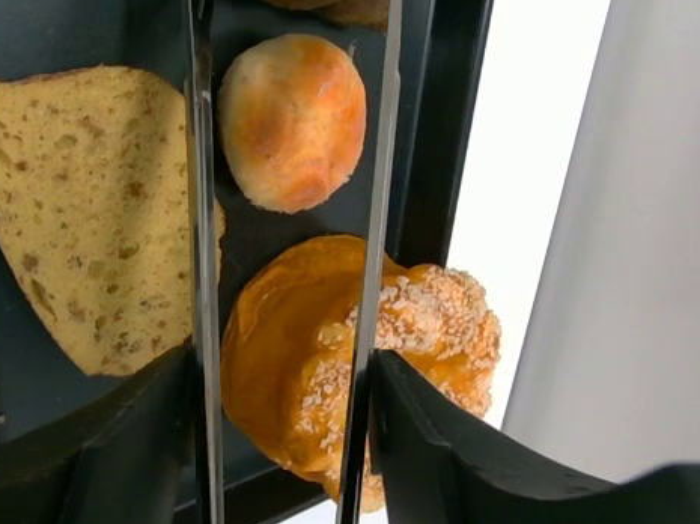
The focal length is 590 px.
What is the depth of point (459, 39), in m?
0.278
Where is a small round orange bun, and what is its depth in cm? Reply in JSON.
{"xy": [292, 121], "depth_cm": 21.4}
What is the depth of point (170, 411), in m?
0.119
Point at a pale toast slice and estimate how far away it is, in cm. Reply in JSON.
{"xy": [82, 214], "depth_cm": 19.3}
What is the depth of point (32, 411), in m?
0.232
